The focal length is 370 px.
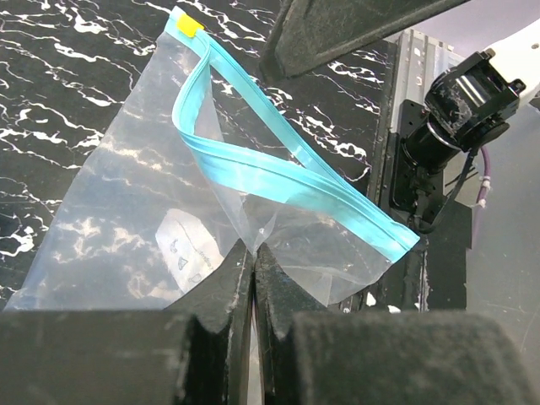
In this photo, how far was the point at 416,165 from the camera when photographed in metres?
0.485

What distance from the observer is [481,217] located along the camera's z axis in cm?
48.8

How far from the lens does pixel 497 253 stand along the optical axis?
0.466 meters

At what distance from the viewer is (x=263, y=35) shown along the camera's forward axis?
55.1 centimetres

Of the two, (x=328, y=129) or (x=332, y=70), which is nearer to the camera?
(x=328, y=129)

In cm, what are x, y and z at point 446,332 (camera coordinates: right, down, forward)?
(1.6, 1.2, 3.3)

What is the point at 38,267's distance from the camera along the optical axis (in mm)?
313

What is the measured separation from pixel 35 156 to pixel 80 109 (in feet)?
0.249

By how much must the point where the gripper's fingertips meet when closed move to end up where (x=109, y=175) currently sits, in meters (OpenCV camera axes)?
(-0.166, -0.049, 0.236)

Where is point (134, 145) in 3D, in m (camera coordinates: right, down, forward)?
(-0.158, -0.067, 0.421)

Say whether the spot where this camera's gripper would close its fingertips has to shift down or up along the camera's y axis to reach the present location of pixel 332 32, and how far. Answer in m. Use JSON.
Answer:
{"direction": "up", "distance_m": 0.082}

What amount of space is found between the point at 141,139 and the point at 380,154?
1.013 ft

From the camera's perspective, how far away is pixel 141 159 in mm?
419

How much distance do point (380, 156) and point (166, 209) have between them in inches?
11.23

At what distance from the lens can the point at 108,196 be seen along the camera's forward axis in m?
0.379

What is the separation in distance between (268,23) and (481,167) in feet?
1.263

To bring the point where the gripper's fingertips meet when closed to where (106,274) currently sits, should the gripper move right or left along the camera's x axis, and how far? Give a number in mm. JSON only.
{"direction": "left", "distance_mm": 148}

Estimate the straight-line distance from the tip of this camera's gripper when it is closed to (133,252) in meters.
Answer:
0.253

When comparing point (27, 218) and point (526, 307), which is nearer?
point (27, 218)

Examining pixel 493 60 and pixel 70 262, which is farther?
pixel 493 60

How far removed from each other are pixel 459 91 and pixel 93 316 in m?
0.443

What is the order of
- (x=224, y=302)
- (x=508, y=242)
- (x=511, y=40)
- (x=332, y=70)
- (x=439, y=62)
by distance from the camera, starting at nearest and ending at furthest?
(x=224, y=302), (x=511, y=40), (x=508, y=242), (x=332, y=70), (x=439, y=62)

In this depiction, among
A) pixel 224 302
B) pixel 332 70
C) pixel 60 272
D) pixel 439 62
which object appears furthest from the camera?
pixel 439 62

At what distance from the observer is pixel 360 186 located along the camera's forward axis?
460 millimetres

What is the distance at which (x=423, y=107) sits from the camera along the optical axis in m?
0.558

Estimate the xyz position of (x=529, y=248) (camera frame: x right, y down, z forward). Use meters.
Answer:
(0.342, 0.061, 0.487)

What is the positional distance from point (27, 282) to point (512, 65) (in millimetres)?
507
